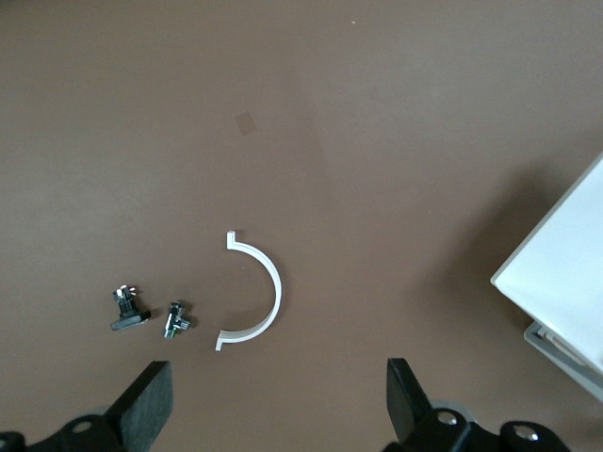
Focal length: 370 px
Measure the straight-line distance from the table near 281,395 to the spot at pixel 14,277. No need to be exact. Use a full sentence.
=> The Euclidean distance from the table near 281,395 to the spot at pixel 14,277 measures 473 mm.
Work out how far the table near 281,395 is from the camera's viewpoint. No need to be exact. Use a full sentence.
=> The camera is separated from the table near 281,395 by 616 mm.
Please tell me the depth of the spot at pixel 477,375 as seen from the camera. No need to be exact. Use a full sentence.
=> The distance from the camera to the spot at pixel 477,375 is 614 mm.
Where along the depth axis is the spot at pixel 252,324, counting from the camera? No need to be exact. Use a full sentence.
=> Relative to the camera, the spot at pixel 252,324 sits at a depth of 596 mm.
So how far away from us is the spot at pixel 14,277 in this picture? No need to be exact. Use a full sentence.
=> The camera sees the spot at pixel 14,277 at a depth of 580 mm.
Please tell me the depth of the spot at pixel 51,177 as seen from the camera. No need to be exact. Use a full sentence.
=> The distance from the camera to the spot at pixel 51,177 comes out to 556 mm.
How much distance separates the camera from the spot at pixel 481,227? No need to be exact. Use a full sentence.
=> Seen from the camera, the spot at pixel 481,227 lies at a depth of 574 mm.
